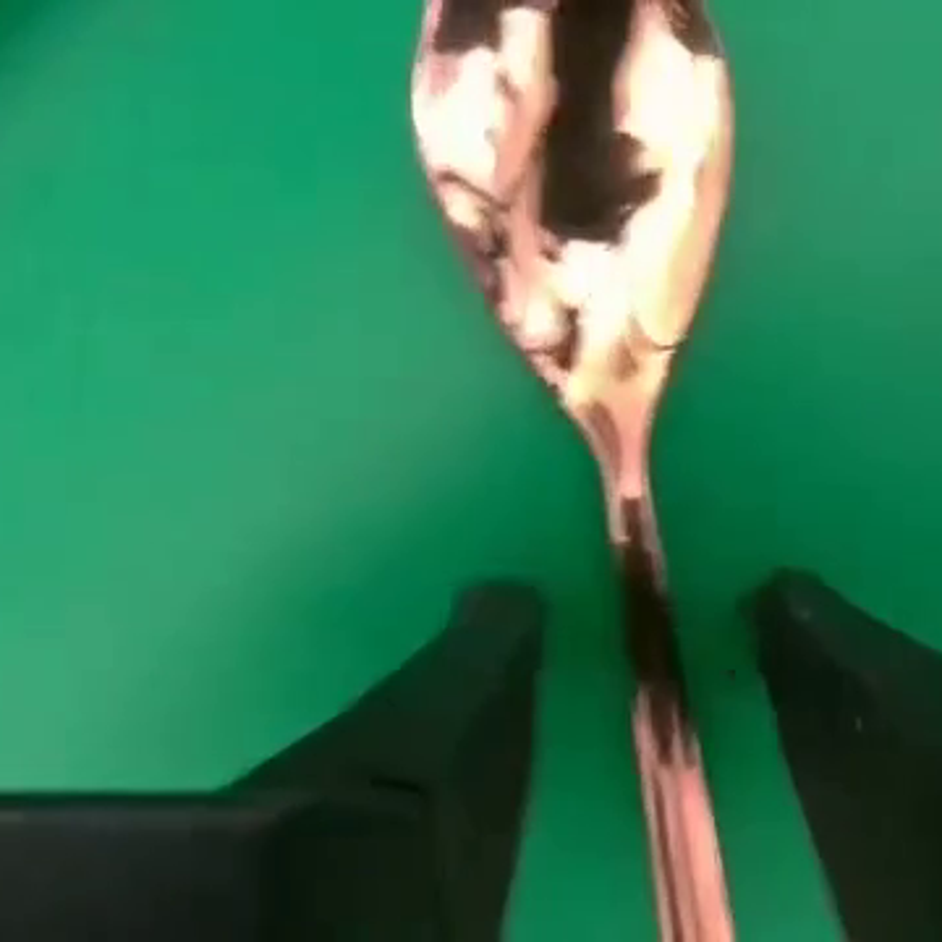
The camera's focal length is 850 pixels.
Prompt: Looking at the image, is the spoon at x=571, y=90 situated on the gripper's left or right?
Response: Left.

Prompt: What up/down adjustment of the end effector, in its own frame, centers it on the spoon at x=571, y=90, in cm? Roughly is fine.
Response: Up by 6 cm.

